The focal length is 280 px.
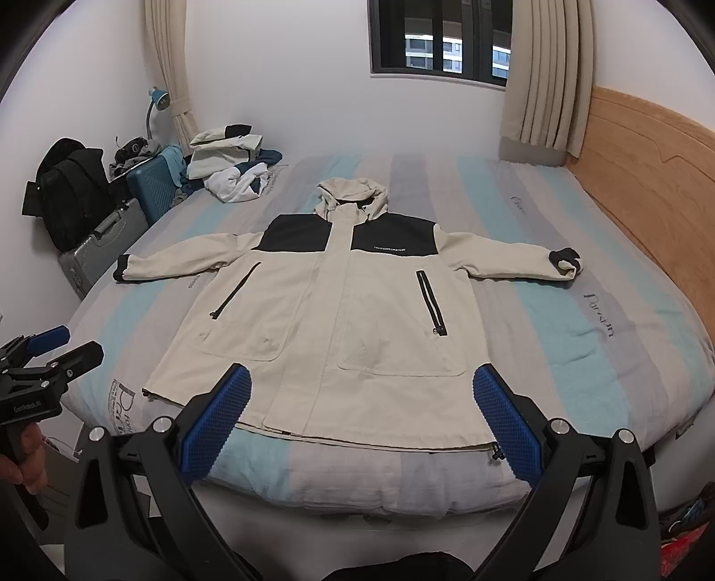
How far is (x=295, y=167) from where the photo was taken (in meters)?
1.14

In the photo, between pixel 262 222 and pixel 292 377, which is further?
pixel 262 222

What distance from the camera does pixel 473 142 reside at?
1.14m

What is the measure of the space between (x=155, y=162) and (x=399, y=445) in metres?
1.44

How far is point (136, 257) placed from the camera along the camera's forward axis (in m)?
0.62

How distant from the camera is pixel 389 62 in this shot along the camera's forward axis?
964 mm

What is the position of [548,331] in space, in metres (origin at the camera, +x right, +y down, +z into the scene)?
(0.354, 0.080, 0.436)

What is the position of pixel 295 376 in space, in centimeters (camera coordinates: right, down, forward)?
(-10.4, 13.2, 39.7)

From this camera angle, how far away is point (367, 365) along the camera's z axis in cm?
41.0

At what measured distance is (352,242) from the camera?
2.239 ft

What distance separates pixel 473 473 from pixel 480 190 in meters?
0.97

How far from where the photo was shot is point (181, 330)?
17.99 inches

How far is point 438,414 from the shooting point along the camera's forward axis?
0.34 meters

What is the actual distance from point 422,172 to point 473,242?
528 millimetres

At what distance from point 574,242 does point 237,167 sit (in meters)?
1.30

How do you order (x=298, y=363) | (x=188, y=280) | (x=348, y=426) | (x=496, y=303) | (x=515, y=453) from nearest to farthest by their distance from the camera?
(x=515, y=453) → (x=348, y=426) → (x=298, y=363) → (x=496, y=303) → (x=188, y=280)

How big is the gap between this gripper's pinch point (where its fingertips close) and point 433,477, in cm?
27.0

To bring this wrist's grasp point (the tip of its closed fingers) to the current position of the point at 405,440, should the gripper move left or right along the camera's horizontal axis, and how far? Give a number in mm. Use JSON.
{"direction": "right", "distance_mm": 53}

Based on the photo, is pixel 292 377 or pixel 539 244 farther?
pixel 539 244

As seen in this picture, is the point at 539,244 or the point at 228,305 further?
the point at 539,244

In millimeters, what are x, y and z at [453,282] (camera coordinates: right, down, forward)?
(185, -16, 547)

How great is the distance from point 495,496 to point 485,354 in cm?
22.7

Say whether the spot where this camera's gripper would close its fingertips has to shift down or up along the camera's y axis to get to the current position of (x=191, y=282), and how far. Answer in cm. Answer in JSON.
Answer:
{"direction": "up", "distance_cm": 5.4}

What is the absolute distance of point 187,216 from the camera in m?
0.91

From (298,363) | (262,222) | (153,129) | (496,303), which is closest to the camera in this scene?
(298,363)

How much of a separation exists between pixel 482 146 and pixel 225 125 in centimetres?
131.8

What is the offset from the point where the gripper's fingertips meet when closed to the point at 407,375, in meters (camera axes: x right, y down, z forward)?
(0.064, 0.092, 0.268)
